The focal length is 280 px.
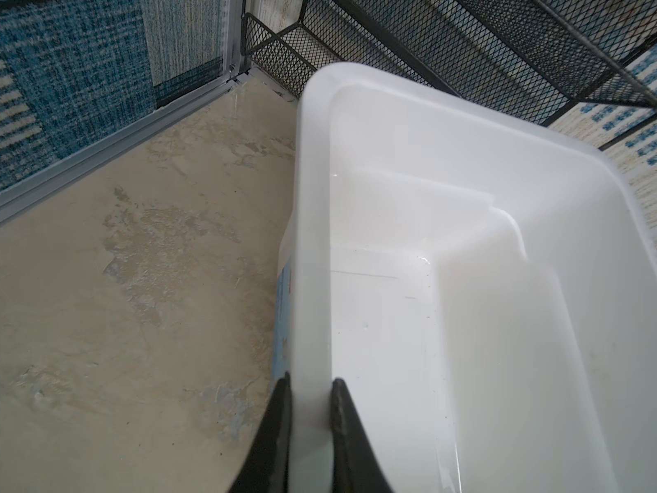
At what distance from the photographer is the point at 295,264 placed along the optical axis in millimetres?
91

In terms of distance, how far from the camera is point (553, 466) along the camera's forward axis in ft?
0.67

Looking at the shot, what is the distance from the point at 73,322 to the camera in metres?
0.22

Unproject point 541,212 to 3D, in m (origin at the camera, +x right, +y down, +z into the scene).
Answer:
(0.168, -0.026, 0.227)

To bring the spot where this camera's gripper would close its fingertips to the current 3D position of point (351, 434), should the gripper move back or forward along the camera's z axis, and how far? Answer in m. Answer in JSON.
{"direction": "back", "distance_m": 0.032}

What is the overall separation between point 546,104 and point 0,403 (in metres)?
0.55

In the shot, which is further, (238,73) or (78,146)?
(238,73)

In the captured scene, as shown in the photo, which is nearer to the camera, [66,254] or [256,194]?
[66,254]

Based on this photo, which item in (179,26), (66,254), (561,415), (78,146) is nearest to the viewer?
(561,415)

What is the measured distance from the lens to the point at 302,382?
0.260 feet

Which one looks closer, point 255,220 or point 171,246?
point 171,246

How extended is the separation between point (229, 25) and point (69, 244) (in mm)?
367

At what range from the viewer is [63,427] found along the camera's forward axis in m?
0.19

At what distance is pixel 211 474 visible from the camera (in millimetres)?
215

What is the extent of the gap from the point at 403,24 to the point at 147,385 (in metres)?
0.44

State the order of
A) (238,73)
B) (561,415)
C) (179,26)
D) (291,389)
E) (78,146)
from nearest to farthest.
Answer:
1. (291,389)
2. (561,415)
3. (78,146)
4. (179,26)
5. (238,73)

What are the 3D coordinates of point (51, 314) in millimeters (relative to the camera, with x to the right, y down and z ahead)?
(-227, 52, 216)

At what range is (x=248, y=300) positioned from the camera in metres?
0.28

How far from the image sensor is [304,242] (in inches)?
3.67

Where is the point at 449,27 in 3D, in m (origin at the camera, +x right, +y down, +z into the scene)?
(0.137, -0.233, 0.314)

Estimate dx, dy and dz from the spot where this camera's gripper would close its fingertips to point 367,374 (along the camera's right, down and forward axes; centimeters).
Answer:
(4.1, 6.3, 16.7)

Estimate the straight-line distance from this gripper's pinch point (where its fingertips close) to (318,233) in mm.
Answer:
53

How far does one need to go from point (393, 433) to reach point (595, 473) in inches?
5.11

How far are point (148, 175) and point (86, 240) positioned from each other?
88 mm

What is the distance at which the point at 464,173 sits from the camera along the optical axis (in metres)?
0.20

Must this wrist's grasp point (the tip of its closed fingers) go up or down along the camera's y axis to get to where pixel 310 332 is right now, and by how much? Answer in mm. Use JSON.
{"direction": "up", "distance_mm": 24}

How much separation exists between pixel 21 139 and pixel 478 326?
1.589ft
